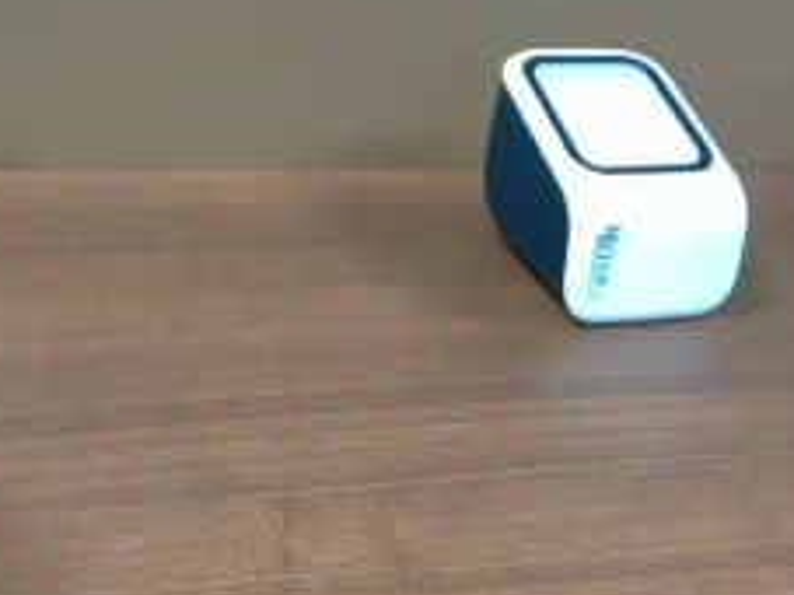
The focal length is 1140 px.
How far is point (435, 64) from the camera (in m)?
0.61
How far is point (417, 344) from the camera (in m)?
0.47
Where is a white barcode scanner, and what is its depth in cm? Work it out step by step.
Location: (613, 187)
Edges: (487, 187), (739, 187)
Size in pixels = 739 - 487 = 252 px
True size: about 11.3 cm
Depth = focal length * true size / size in pixels = 1140 * 11.3 / 252 = 51.1 cm
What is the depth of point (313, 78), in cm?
60.0
